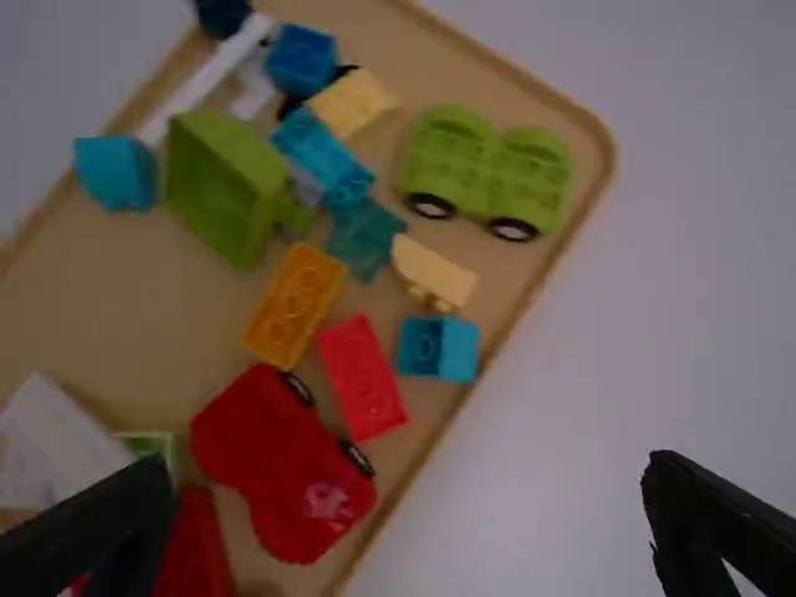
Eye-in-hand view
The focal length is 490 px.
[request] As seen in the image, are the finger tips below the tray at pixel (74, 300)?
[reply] Yes.
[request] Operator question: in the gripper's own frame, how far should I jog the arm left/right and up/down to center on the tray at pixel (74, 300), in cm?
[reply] The alignment correction needed for the tray at pixel (74, 300) in the end effector's frame is 19.5 centimeters to the left and 4.9 centimeters down.
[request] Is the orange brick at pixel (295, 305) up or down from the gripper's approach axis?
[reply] To aim directly at the orange brick at pixel (295, 305), the end effector must shift, in its own frame, down.
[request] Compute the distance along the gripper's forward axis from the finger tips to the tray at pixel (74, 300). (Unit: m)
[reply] The gripper's remaining advance to be level with the tray at pixel (74, 300) is 0.182 meters.
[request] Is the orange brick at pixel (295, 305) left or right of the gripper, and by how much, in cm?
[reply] The left-right offset of the orange brick at pixel (295, 305) with respect to the end effector is 6.1 centimeters to the left.
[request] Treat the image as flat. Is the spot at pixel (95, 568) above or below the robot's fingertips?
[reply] The spot at pixel (95, 568) appears below the robot's fingertips in the image.
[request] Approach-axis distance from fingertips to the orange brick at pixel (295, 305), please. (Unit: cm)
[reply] The gripper's remaining advance to be level with the orange brick at pixel (295, 305) is 16.4 centimeters.
